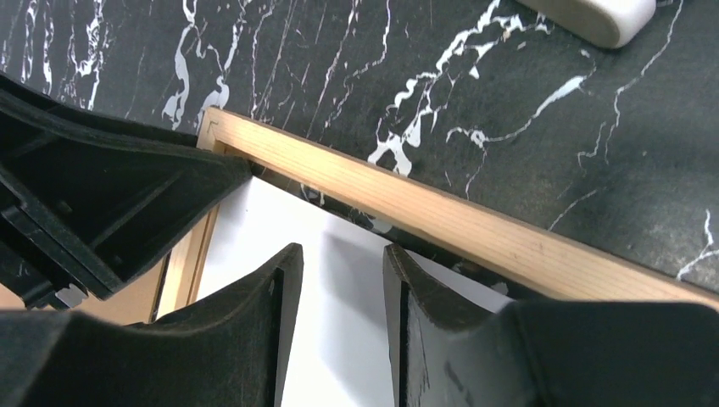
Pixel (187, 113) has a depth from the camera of 238mm.
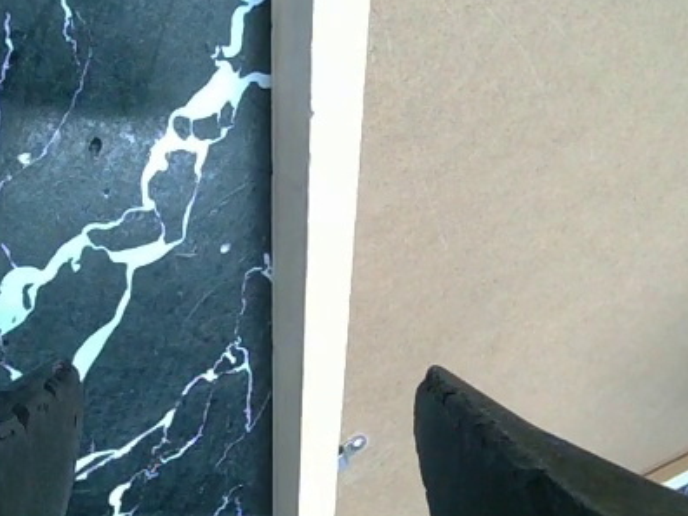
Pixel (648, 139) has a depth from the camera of 264mm.
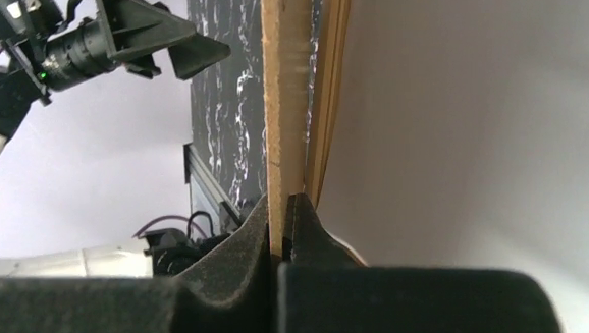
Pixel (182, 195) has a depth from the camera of 977mm.
